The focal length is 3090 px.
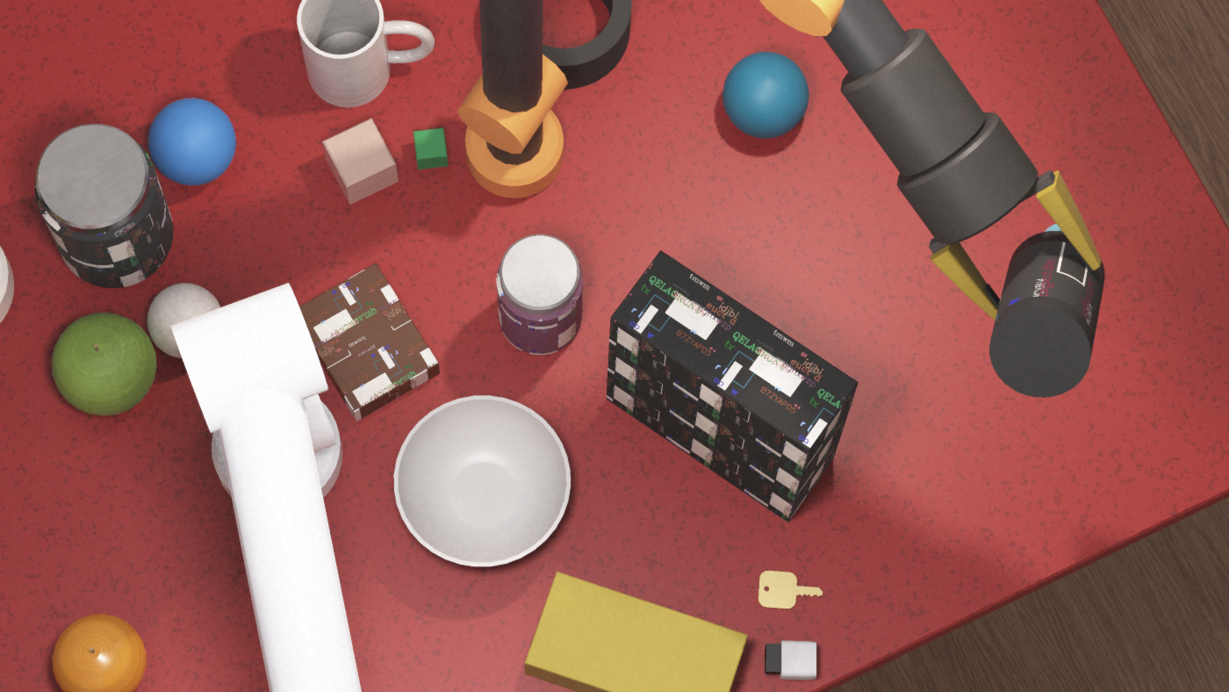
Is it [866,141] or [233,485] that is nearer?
[233,485]

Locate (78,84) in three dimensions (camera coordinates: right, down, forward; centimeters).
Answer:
(-41.8, -20.4, 240.7)

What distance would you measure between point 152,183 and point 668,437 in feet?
1.401

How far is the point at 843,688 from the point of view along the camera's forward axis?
315.2 centimetres

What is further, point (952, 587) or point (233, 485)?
point (952, 587)

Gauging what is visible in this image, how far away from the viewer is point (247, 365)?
191.5 centimetres

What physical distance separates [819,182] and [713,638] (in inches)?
15.02

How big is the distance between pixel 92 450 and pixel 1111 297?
784 millimetres

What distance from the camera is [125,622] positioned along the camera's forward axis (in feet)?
7.352

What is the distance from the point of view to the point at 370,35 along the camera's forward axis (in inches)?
94.97

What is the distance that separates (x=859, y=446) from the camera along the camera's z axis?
2.331 m

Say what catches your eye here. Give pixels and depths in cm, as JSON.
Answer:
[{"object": "key", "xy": [782, 590], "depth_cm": 229.4}, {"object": "bottle", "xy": [1045, 317], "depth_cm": 193.7}]

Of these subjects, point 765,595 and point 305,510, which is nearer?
point 305,510

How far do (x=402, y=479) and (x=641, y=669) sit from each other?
227 mm

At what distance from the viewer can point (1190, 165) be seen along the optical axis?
2403mm

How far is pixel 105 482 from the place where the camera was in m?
2.313

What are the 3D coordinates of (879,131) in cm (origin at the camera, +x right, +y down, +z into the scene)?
(16.9, -13.7, 197.1)

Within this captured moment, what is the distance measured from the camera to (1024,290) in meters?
1.963
